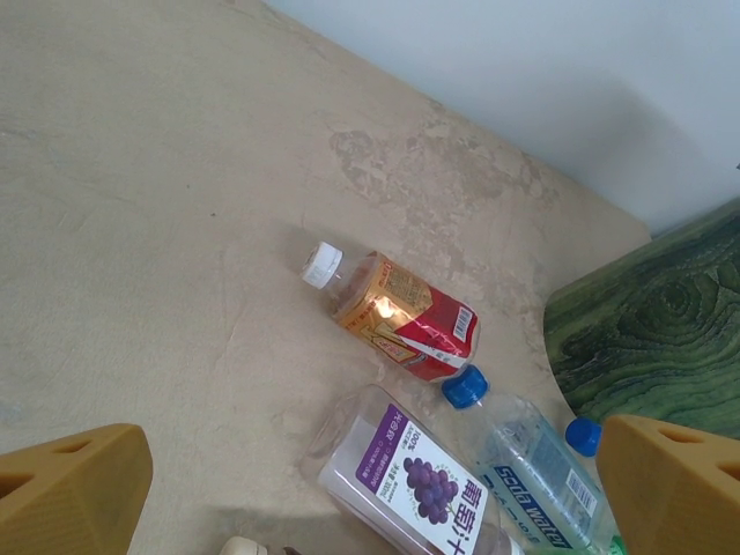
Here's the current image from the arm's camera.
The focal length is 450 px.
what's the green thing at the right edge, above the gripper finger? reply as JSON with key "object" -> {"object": "dark green surface with a wood-grain pattern"}
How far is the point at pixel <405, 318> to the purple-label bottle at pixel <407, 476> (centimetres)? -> That's roughly 9.7 centimetres.
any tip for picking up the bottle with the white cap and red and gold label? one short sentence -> Grip it across the middle of its body with light force so the thin plastic doesn't crush.
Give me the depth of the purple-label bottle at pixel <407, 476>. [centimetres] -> Estimated at 26.7 centimetres.
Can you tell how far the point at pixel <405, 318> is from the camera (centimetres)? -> Maybe 30.1 centimetres.
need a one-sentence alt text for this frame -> Several plastic drink bottles lie on a worn beige surface between two yellow gripper fingers.
